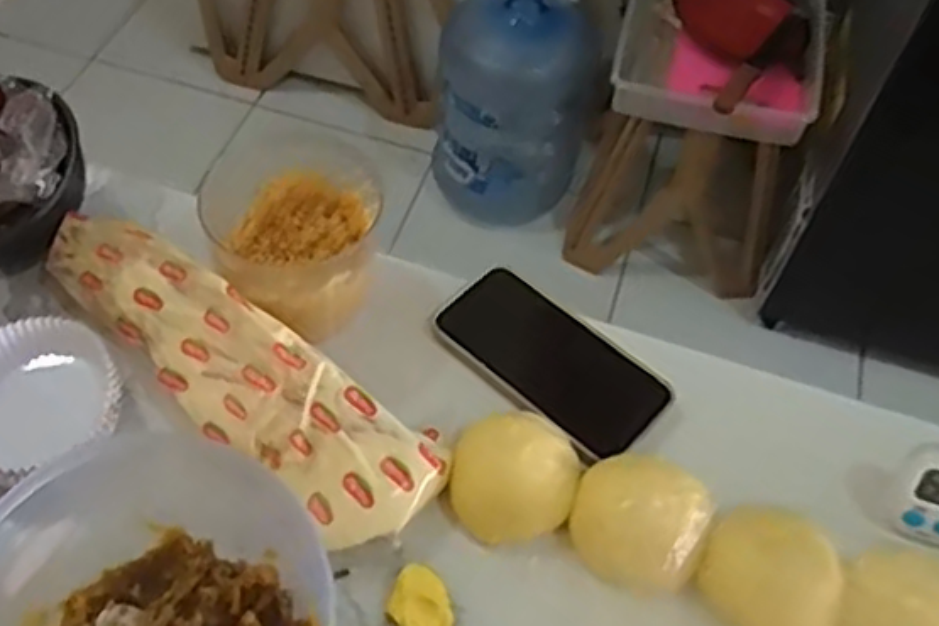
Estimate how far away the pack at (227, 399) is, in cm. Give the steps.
Edge pixels: (69, 215), (404, 529)
Real size ≈ 28.4 cm
Size in the image = √((404 - 69)² + (529 - 215)²) = 459 px
Focal length ≈ 950 px
Depth = focal length · real size / size in the image = 950 · 28.4 / 459 = 58.8 cm
